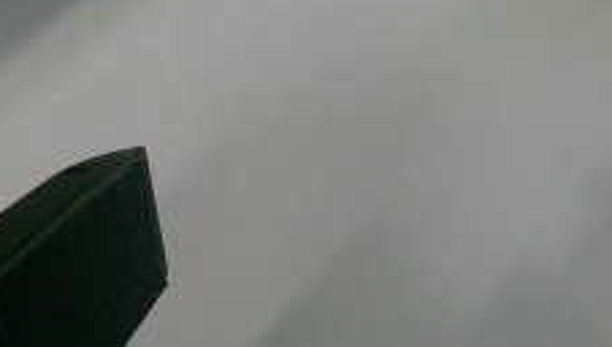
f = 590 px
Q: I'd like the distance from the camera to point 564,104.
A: Roughly 133mm from the viewpoint.
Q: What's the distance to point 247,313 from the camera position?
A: I'd estimate 129mm.
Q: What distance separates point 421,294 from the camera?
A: Close to 121mm.
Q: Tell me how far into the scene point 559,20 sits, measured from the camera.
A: Roughly 145mm from the viewpoint.
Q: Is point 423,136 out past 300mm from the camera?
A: No
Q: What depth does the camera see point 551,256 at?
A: Point 551,256 sits about 117mm away.
